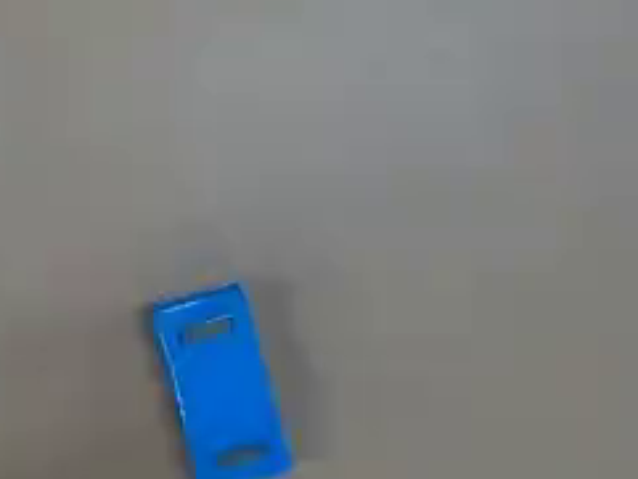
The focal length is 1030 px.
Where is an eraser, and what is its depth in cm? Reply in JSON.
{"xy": [221, 390], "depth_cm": 55.7}
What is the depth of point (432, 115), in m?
0.580
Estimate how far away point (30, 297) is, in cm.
59.4
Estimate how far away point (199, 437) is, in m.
0.558
